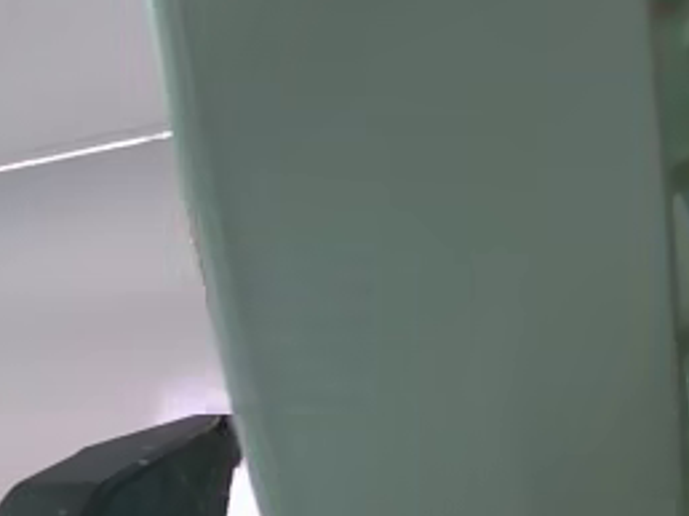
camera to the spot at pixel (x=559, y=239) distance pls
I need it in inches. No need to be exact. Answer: 3 inches.
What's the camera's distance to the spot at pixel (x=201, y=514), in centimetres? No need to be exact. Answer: 9 centimetres.
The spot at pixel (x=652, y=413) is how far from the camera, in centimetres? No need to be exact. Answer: 7 centimetres.
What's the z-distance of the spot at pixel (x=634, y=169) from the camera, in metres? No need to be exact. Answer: 0.06 metres.
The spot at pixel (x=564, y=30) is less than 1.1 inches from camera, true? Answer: No.
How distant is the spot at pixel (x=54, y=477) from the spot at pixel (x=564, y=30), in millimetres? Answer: 48 millimetres.
